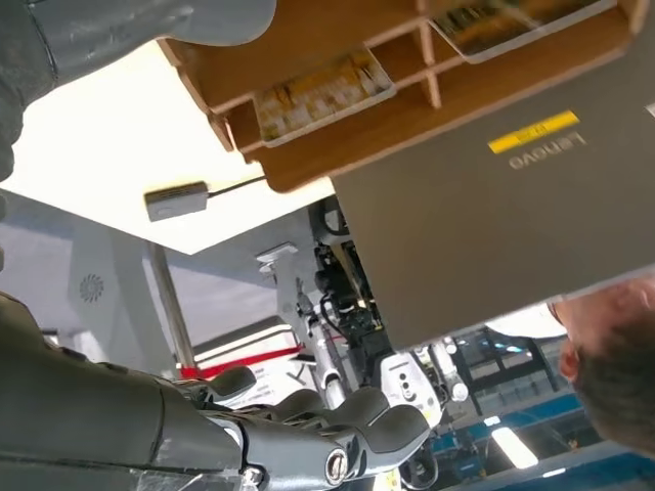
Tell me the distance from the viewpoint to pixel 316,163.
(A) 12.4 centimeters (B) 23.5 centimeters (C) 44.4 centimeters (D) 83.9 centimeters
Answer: B
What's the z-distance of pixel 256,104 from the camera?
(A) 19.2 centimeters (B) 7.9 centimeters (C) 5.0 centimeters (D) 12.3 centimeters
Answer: A
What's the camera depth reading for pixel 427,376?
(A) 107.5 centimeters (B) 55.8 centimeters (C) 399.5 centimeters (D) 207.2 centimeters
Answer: D
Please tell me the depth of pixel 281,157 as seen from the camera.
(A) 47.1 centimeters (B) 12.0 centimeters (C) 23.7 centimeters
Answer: C
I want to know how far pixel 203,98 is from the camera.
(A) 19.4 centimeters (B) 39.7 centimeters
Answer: A
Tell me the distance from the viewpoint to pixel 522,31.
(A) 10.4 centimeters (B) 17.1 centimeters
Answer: B
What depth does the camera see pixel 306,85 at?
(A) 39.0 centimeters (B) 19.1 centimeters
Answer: B
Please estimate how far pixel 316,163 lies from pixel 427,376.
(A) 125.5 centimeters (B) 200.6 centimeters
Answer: B
